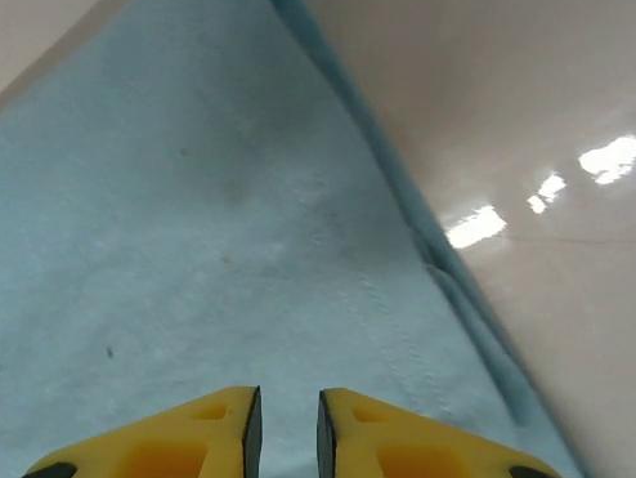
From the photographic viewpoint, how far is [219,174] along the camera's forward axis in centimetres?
12.5

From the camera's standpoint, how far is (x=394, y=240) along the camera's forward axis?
0.424ft

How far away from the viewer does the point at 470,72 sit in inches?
4.29

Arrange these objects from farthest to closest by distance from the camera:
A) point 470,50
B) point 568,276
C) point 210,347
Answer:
point 210,347 → point 568,276 → point 470,50

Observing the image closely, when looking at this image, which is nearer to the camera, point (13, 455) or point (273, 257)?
point (273, 257)

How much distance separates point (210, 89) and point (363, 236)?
0.052 meters

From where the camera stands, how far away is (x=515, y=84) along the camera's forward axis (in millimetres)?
109

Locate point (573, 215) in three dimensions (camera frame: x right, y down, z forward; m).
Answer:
(0.060, -0.005, 0.122)

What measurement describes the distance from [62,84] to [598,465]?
7.26 inches

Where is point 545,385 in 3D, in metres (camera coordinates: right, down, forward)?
(0.063, 0.041, 0.146)

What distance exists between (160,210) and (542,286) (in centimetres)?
10.0

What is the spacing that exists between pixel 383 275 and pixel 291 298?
2.6cm

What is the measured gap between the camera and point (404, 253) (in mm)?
131

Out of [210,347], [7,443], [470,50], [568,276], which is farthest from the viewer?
[7,443]

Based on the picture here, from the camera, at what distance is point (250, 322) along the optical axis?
14.6 centimetres

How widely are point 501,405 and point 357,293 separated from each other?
5.5 centimetres

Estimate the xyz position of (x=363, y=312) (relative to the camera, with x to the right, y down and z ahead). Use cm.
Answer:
(1.2, 2.0, 14.0)

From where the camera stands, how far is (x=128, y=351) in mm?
156

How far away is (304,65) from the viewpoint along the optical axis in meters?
0.111

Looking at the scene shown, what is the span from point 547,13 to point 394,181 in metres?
0.046

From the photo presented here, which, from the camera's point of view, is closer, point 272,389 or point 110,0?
point 110,0

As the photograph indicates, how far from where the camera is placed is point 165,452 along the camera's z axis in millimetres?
70
